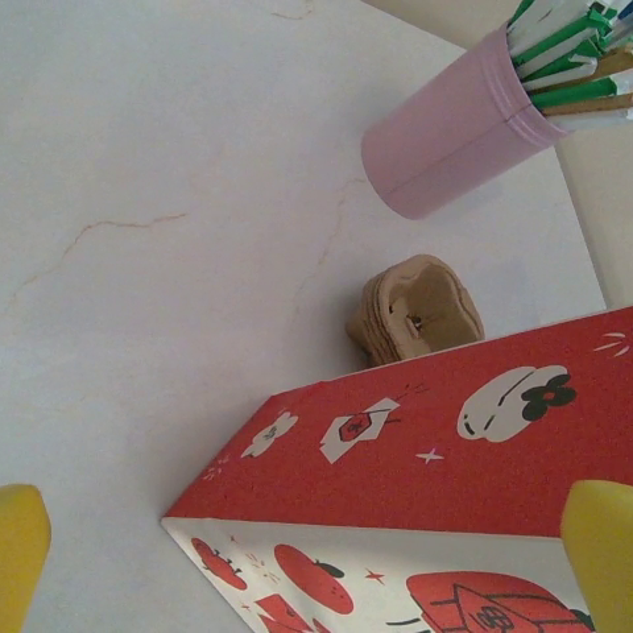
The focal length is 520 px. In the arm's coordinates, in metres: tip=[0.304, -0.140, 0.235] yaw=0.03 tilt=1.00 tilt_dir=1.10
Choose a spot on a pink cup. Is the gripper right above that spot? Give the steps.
Pink cup: pixel (470, 125)
Where the gripper would land: (43, 521)
Offset right in the picture ≈ 0.241 m
Offset up in the picture ≈ 0.289 m
Picture right, in the arm's axes = (cos(yaw), sin(yaw)) = (cos(0.03), sin(0.03)) = (1.000, 0.030)
Picture up, in the arm's axes = (-sin(yaw), cos(yaw)) = (-0.030, 1.000)
Move = offset right × picture right + offset up × picture up = 0.241 × (1.000, 0.030) + 0.289 × (-0.030, 1.000) = (0.232, 0.296) m
Target = tip + move = (0.304, -0.140) + (0.232, 0.296) = (0.536, 0.156) m
Distance to move = √(0.232² + 0.296²) = 0.376 m
Lined up (within 0.02 m)? 0.376 ≥ 0.02, so no
